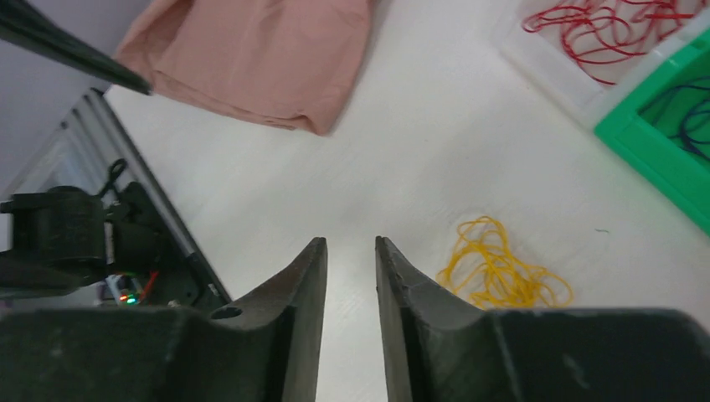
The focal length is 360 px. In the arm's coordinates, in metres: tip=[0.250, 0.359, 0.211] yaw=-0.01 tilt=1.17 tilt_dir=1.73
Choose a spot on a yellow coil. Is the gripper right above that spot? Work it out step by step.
Yellow coil: pixel (516, 289)
Going straight down, the gripper lands at: (430, 270)
Gap right in the image: about 0.070 m
Gap up in the image: about -0.017 m
Image right, in the arm's axes = (cos(yaw), sin(yaw)) = (cos(-0.01), sin(-0.01)) = (1.000, -0.010)
Image up, in the arm's axes = (-sin(yaw), cos(yaw)) = (0.010, 1.000)
Move = gap right * image right + gap up * image up = 0.070 * (1.000, -0.010) + (-0.017) * (0.010, 1.000) = (0.070, -0.018) m
New position = tip + move = (0.250, 0.359) + (0.070, -0.018) = (0.320, 0.341) m
Distance to move = sqrt(0.070^2 + (-0.018)^2) = 0.072 m
Lined up (within 0.02 m)? 0.072 >= 0.02, so no
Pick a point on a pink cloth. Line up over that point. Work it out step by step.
Pink cloth: pixel (252, 59)
Going straight down, the gripper lands at: (430, 270)
Gap right in the image: about -0.199 m
Gap up in the image: about 0.257 m
Image right, in the arm's axes = (cos(yaw), sin(yaw)) = (cos(-0.01), sin(-0.01)) = (1.000, -0.010)
Image up, in the arm's axes = (-sin(yaw), cos(yaw)) = (0.010, 1.000)
Move = gap right * image right + gap up * image up = -0.199 * (1.000, -0.010) + 0.257 * (0.010, 1.000) = (-0.196, 0.259) m
New position = tip + move = (0.250, 0.359) + (-0.196, 0.259) = (0.054, 0.618) m
Distance to move = sqrt((-0.196)^2 + 0.259^2) = 0.325 m
Lined up before moving (within 0.02 m)? 0.325 >= 0.02, so no
